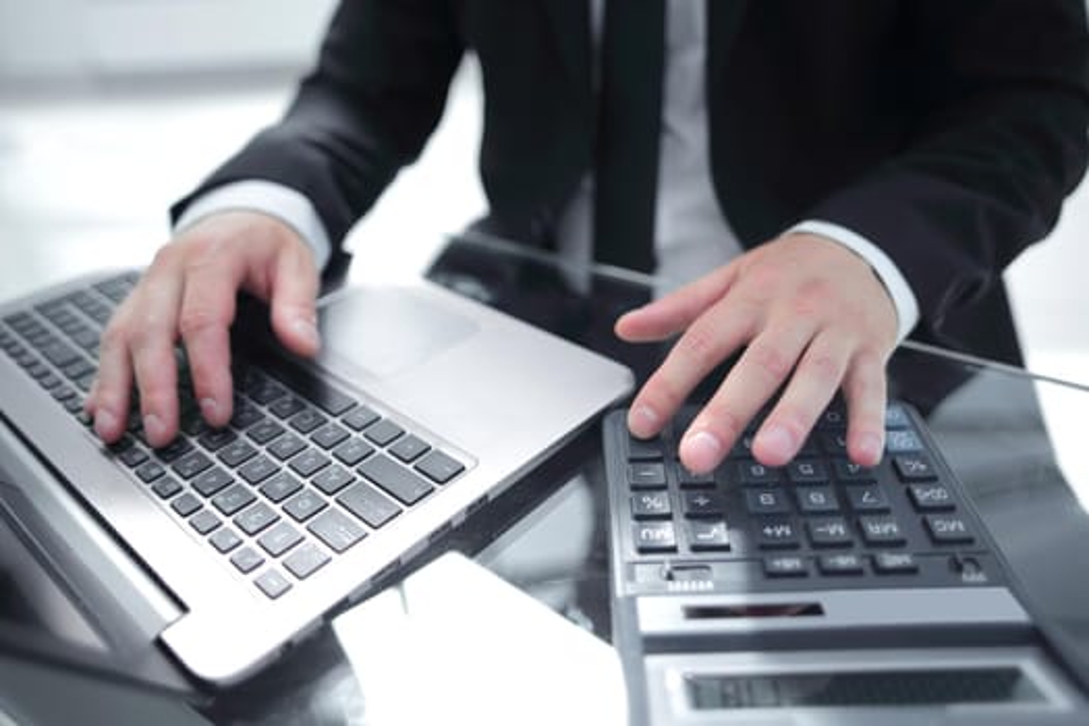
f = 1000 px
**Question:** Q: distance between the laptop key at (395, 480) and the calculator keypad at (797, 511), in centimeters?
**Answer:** The Euclidean distance from the laptop key at (395, 480) to the calculator keypad at (797, 511) measures 16.2 cm.

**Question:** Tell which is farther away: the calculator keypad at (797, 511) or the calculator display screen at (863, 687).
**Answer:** Out of the calculator keypad at (797, 511) and the calculator display screen at (863, 687), the one further from the camera is the calculator keypad.

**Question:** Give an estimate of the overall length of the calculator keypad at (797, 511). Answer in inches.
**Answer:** Taking its longest dimension, the calculator keypad at (797, 511) measures about 5.5 in.

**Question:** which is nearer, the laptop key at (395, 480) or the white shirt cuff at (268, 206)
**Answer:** For the laptop key at (395, 480) versus the white shirt cuff at (268, 206), closer to the camera is the laptop key.

